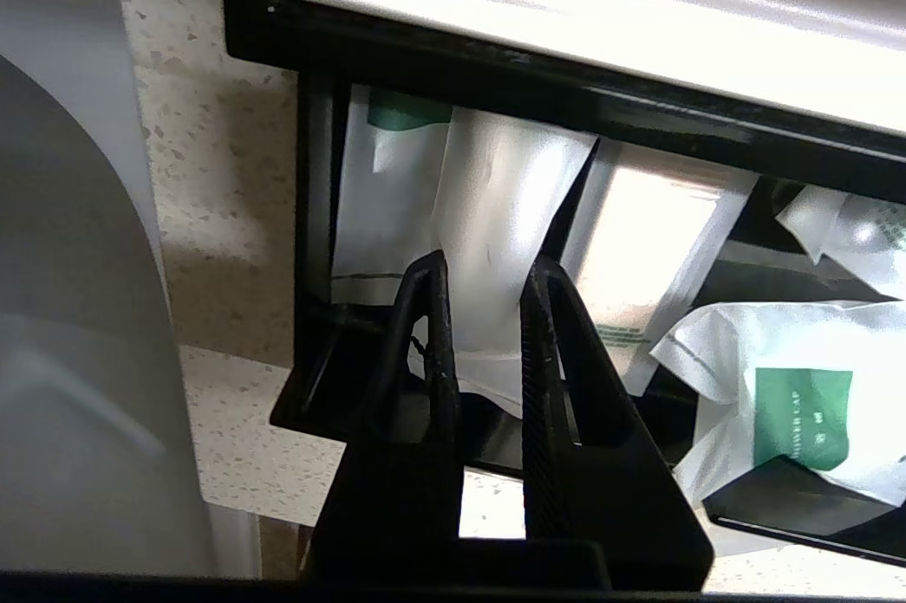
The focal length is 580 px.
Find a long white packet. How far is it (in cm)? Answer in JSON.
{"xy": [828, 380], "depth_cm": 14.0}
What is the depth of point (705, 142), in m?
0.097
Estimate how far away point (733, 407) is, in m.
0.142
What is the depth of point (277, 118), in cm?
16.5
